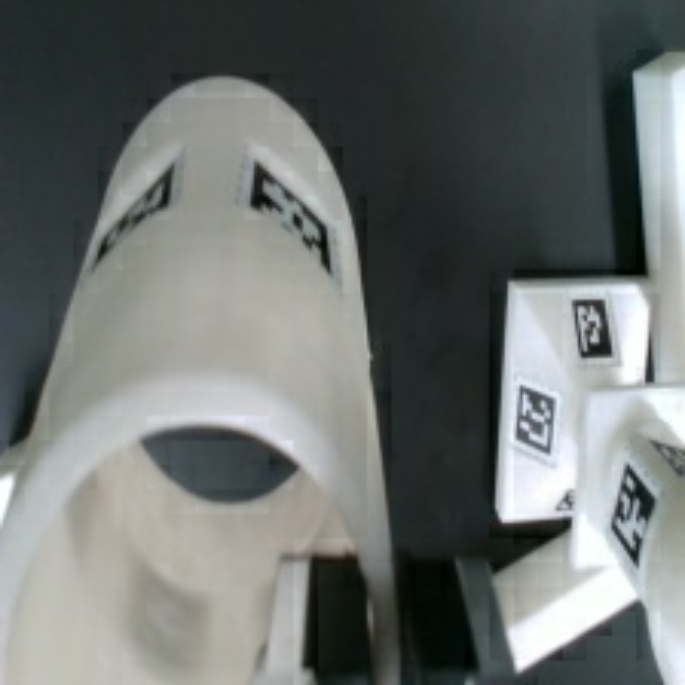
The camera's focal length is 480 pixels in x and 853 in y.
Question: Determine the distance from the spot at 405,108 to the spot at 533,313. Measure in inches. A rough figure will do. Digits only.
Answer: 4

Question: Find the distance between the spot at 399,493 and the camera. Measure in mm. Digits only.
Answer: 306

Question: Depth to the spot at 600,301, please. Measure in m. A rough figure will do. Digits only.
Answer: 0.28

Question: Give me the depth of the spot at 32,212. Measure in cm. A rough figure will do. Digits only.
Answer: 25

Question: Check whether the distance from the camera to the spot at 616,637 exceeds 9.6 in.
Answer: yes

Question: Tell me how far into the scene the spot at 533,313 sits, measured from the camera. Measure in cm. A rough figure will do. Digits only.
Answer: 28

